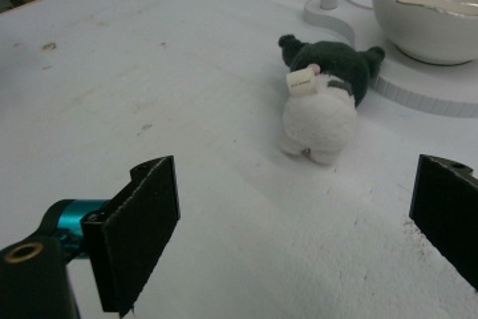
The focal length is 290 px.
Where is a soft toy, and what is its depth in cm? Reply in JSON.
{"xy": [319, 116], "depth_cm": 17.6}
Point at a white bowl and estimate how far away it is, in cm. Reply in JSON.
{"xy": [446, 32], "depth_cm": 21.1}
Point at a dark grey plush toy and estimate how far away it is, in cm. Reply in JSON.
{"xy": [345, 63], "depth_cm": 20.5}
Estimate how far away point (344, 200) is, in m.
0.186
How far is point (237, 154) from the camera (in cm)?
22.0
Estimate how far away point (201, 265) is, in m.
0.166
